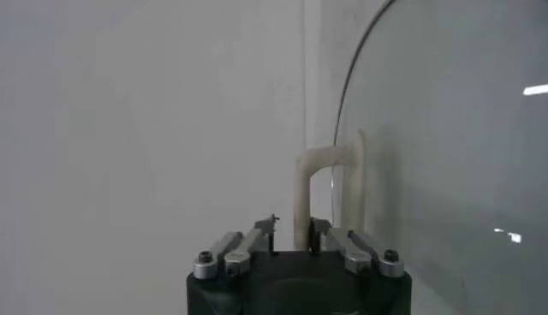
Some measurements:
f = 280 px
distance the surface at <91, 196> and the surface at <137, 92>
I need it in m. Approximately 0.202 m.
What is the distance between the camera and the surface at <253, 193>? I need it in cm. 54.8 cm from the camera.
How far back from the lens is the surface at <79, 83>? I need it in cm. Its depth is about 48.8 cm.
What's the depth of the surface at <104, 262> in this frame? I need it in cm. It's roughly 50.3 cm from the lens.
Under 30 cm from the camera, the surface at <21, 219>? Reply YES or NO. NO
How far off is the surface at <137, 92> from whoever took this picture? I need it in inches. Roughly 19.5 in from the viewpoint.
